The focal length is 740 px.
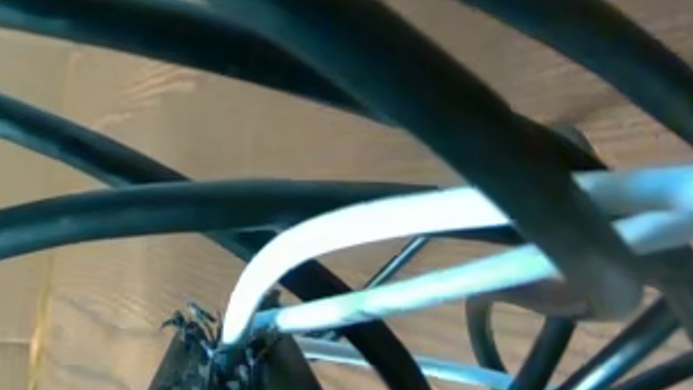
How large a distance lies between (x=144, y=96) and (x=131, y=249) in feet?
0.442

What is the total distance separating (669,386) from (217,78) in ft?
1.168

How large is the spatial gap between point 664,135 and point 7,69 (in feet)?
2.741

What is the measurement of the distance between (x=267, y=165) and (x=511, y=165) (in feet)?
1.198

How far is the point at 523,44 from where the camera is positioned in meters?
0.268

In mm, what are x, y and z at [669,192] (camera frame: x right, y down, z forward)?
(27, -1, 69)

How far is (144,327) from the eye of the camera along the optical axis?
22.50 inches

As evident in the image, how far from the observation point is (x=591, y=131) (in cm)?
24.1

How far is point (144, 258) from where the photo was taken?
1.937ft

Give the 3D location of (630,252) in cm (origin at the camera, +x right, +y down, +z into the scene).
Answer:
(2.5, 0.5, 7.2)

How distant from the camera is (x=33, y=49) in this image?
0.886 meters

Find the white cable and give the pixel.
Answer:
(377,226)

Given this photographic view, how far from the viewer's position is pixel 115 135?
2.297 ft

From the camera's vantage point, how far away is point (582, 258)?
69 millimetres

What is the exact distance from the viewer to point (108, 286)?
2.198ft
